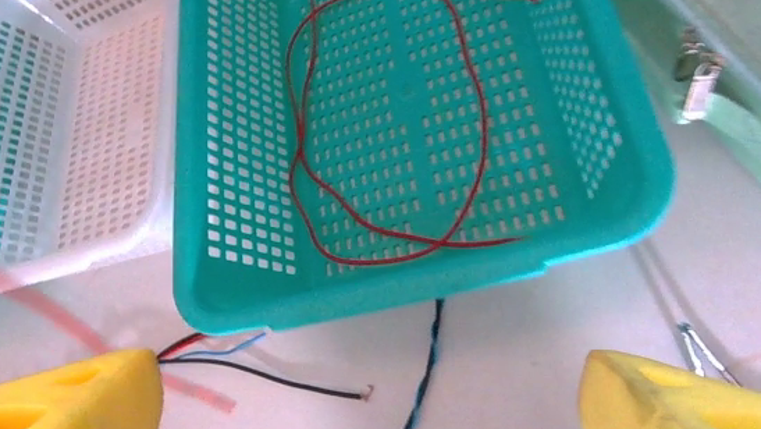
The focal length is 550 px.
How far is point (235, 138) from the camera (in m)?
0.385
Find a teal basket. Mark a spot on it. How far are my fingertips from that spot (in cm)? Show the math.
Where the fingertips would meet: pixel (370, 378), depth ≈ 9.4 cm
Teal basket: pixel (408, 280), depth ≈ 25.6 cm
Forward = object depth - fingertip depth = 25.6 - 9.4 = 16.2 cm
Right of the fingertips ≈ 2.0 cm
Down from the fingertips ≈ 1.2 cm
Distance = √(forward² + right² + down²) = √(16.2² + 2.0² + 1.2²) = 16.4 cm
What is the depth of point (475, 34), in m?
0.412
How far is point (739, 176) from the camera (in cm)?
31.0
